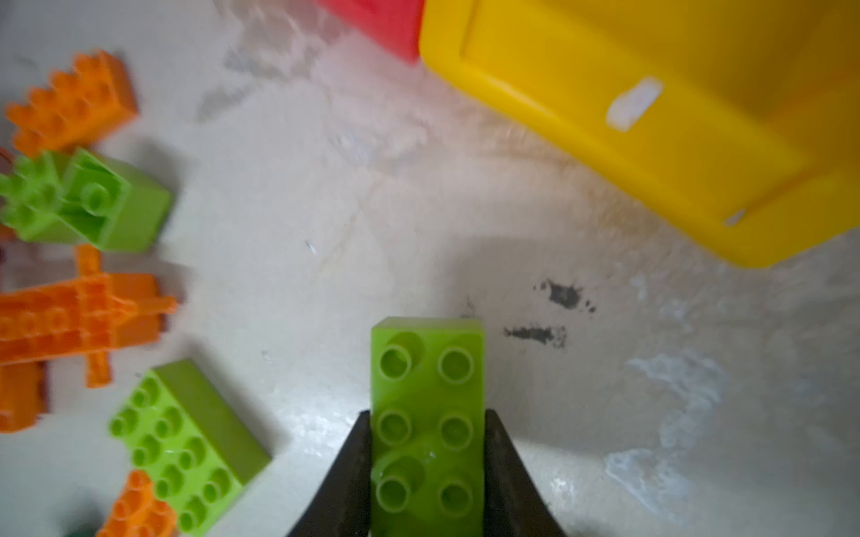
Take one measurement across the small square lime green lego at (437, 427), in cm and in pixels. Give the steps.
Real size ≈ 3.0 cm
Edges: (371, 427), (484, 427)
Size in pixels = 484 - 371 = 113 px
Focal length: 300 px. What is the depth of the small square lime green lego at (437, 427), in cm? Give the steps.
Distance = focal length * real size / size in pixels = 300 * 3.0 / 113 = 8.0 cm
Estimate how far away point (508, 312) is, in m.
0.124
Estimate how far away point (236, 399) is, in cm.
14.5
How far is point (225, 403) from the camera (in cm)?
14.5
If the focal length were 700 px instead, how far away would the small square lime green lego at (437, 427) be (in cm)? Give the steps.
Distance = focal length * real size / size in pixels = 700 * 3.0 / 113 = 18.6 cm
